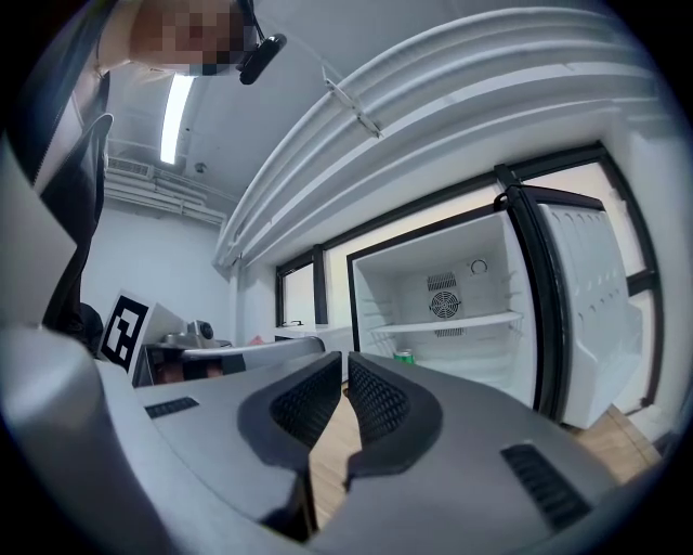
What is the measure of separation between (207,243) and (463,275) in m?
3.275

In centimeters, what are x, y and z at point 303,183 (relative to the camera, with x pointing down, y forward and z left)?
(-65.9, 109.3, 31.4)

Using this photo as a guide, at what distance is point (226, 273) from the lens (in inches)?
95.53

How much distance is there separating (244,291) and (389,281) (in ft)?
8.311

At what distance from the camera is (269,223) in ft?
5.115

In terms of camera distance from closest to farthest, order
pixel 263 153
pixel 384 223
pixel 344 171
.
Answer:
pixel 344 171 < pixel 384 223 < pixel 263 153

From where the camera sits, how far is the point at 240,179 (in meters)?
2.220

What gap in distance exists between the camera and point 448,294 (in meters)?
0.440

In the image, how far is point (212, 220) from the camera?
2.202 metres

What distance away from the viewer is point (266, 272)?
211.3 cm

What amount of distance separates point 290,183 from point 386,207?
28.75 inches

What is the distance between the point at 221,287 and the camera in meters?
2.303

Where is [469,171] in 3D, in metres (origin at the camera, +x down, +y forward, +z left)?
(-0.621, 0.760, -0.755)

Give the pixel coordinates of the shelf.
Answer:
(455, 322)

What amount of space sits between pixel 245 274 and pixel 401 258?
2689mm

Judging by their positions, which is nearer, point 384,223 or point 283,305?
point 384,223

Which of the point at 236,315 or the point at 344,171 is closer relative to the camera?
the point at 344,171

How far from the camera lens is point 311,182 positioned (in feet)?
3.574
